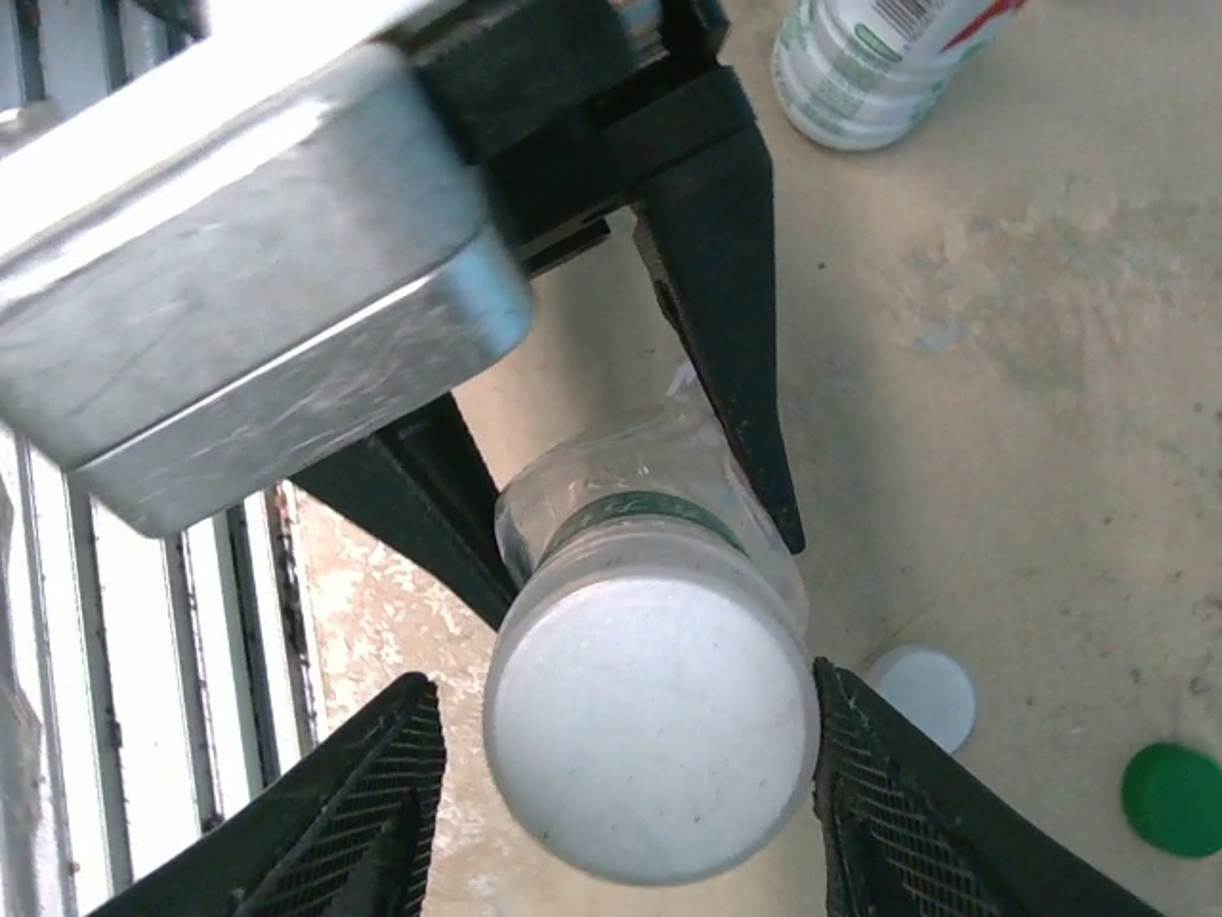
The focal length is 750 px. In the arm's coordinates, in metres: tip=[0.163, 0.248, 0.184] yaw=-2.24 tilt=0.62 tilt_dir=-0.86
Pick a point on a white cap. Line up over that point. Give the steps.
White cap: pixel (652, 707)
Spot straight below the gripper: (622, 709)
Offset right in the image ≈ 0.002 m
Offset up in the image ≈ 0.003 m
Image right, in the arm's axes = (cos(yaw), sin(yaw)) = (cos(-2.24), sin(-2.24)) = (-0.620, -0.784)
Image up, in the arm's axes = (-sin(yaw), cos(yaw)) = (0.784, -0.620)
Move = offset right * image right + offset up * image up = 0.002 * (-0.620, -0.784) + 0.003 * (0.784, -0.620) = (0.001, -0.003) m
Target = tip + move = (0.163, 0.248) + (0.001, -0.003) = (0.164, 0.245) m
Distance to move = sqrt(0.001^2 + (-0.003)^2) = 0.003 m
Lined up to begin with (within 0.02 m)? 0.003 < 0.02, so yes
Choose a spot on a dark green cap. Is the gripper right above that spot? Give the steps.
Dark green cap: pixel (1173, 784)
Spot straight below the gripper: (622, 709)
Offset right in the image ≈ 0.231 m
Offset up in the image ≈ -0.071 m
Image right, in the arm's axes = (cos(yaw), sin(yaw)) = (cos(-2.24), sin(-2.24)) = (-0.620, -0.784)
Image up, in the arm's axes = (-sin(yaw), cos(yaw)) = (0.784, -0.620)
Move = offset right * image right + offset up * image up = 0.231 * (-0.620, -0.784) + (-0.071) * (0.784, -0.620) = (-0.199, -0.137) m
Target = tip + move = (0.163, 0.248) + (-0.199, -0.137) = (-0.036, 0.111) m
Distance to move = sqrt((-0.199)^2 + (-0.137)^2) = 0.242 m
Lined up (within 0.02 m)? 0.242 >= 0.02, so no
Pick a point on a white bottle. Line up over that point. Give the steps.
White bottle: pixel (863, 67)
Spot straight below the gripper: (622, 709)
Offset right in the image ≈ 0.104 m
Offset up in the image ≈ 0.186 m
Image right, in the arm's axes = (cos(yaw), sin(yaw)) = (cos(-2.24), sin(-2.24)) = (-0.620, -0.784)
Image up, in the arm's axes = (-sin(yaw), cos(yaw)) = (0.784, -0.620)
Move = offset right * image right + offset up * image up = 0.104 * (-0.620, -0.784) + 0.186 * (0.784, -0.620) = (0.081, -0.197) m
Target = tip + move = (0.163, 0.248) + (0.081, -0.197) = (0.244, 0.051) m
Distance to move = sqrt(0.081^2 + (-0.197)^2) = 0.213 m
Lined up to begin with (within 0.02 m)? 0.213 >= 0.02, so no
